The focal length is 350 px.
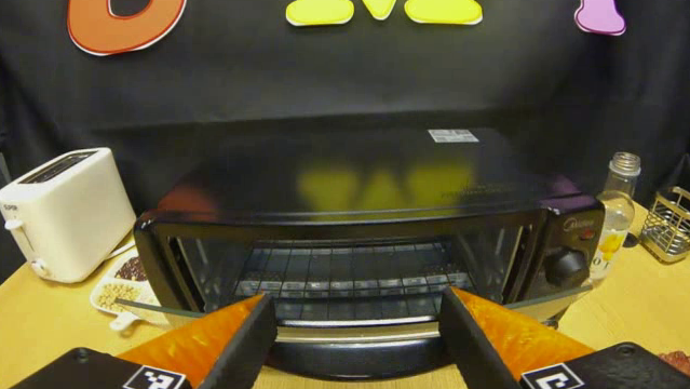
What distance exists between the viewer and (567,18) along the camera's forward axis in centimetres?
44.7

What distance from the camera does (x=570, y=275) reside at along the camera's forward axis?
0.199 meters

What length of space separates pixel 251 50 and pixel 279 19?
0.068 meters

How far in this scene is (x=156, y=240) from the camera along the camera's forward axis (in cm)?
20.0

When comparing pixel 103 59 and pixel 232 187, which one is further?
pixel 103 59

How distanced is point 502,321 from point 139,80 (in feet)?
1.954

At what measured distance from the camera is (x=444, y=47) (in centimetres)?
47.6

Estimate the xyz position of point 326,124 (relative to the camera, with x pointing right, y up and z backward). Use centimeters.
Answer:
(-2.9, 12.0, -51.5)

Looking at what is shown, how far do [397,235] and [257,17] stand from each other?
0.449 m

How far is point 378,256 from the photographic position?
37.0 cm

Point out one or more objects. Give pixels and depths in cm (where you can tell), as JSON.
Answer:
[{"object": "wooden table", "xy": [689, 310]}, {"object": "electric oven", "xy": [365, 235], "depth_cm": 19.1}, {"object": "white toaster", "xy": [65, 213]}, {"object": "wire rack", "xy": [349, 278]}]

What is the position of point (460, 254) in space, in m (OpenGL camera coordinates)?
(0.123, -0.076, -0.352)

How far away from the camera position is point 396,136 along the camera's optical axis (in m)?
0.339

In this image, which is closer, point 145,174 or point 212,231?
point 212,231

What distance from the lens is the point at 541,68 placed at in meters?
0.489

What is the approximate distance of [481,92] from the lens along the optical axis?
50.5 centimetres

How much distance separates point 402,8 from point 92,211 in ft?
1.900

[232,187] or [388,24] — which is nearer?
[232,187]
